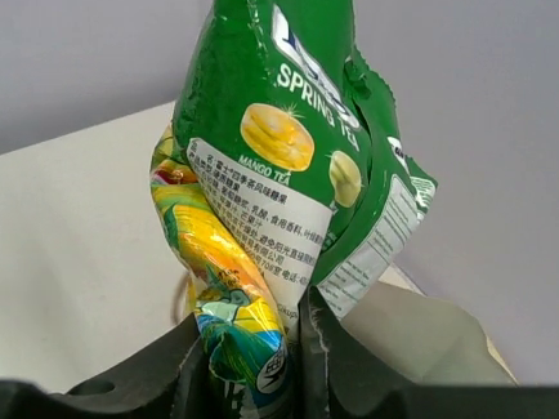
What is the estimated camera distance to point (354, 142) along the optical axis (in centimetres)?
12.6

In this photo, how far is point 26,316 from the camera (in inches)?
23.55

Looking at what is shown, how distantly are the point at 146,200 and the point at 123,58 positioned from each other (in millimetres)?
275

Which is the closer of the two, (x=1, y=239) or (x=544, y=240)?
(x=544, y=240)

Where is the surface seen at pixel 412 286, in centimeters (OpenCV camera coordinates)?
(18.1, 10.5, 67.6)

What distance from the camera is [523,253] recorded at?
0.517 m

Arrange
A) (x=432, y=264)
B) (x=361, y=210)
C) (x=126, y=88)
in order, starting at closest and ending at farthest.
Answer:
(x=361, y=210)
(x=432, y=264)
(x=126, y=88)

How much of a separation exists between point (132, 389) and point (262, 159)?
0.188 ft

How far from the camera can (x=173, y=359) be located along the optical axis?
0.088 metres

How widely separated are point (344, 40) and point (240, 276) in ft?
0.220

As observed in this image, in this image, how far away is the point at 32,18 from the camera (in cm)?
74.1

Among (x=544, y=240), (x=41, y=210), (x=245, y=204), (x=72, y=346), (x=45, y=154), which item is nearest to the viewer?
(x=245, y=204)

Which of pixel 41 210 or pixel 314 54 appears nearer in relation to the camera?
pixel 314 54

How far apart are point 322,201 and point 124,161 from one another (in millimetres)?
724

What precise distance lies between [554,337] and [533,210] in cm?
14.4

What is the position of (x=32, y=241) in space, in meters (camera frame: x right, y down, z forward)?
(-0.329, 0.043, 0.674)

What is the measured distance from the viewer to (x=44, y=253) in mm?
662

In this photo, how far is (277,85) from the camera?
0.110 metres

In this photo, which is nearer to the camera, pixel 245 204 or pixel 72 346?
pixel 245 204

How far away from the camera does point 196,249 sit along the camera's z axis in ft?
0.369

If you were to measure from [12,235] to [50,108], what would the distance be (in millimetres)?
256

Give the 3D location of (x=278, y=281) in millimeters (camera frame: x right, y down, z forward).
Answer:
(0, 17, 116)

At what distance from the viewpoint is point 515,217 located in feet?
1.671
